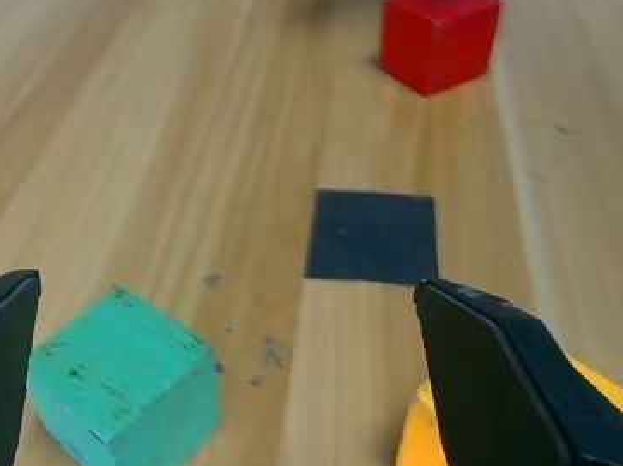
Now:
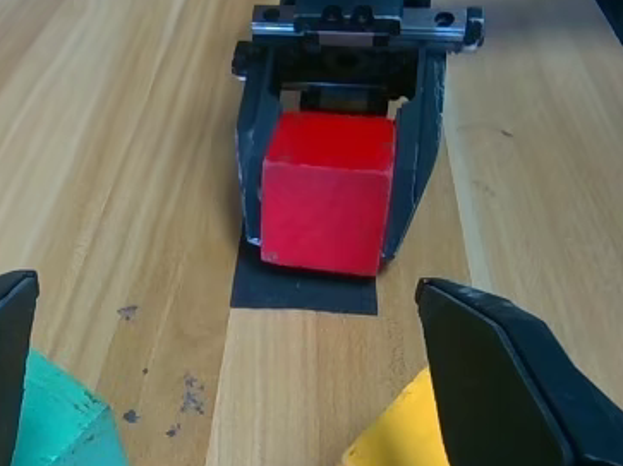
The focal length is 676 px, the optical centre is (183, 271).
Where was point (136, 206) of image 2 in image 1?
[215, 188]
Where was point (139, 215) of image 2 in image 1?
[219, 195]
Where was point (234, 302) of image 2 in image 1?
[307, 273]
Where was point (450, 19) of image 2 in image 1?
moved
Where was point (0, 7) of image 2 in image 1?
[80, 6]
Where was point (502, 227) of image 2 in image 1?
[557, 214]
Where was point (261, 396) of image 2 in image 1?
[335, 354]
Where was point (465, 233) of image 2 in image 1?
[523, 219]
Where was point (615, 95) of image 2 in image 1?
out of view
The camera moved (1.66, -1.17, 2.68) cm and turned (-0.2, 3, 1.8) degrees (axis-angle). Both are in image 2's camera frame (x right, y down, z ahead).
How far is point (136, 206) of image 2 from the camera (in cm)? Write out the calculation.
In image 1: (215, 188)
Lens distortion: small
With the camera's turn undone = (215, 188) rotated by (0.2, -3, -1.8) degrees = (177, 185)
Parallax in x = 177 - 136 = 41 px
Pixels from centre = 177 - 183 = -6 px
Depth = (focal length · move right - pixels from centre · move ahead) / parallax = (676 · 1.66 - (-6) · 2.68) / 41 = (1122.16 - (-16.08)) / 41 = 1138.24 / 41 = 27.8 cm
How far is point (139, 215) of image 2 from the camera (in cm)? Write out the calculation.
In image 1: (219, 195)
Lens distortion: small
With the camera's turn undone = (219, 195) rotated by (0.2, -3, -1.8) degrees = (181, 192)
Parallax in x = 181 - 139 = 42 px
Pixels from centre = 181 - 183 = -2 px
Depth = (focal length · move right - pixels from centre · move ahead) / parallax = (676 · 1.66 - (-2) · 2.68) / 42 = (1122.16 - (-5.36)) / 42 = 1127.52 / 42 = 26.8 cm
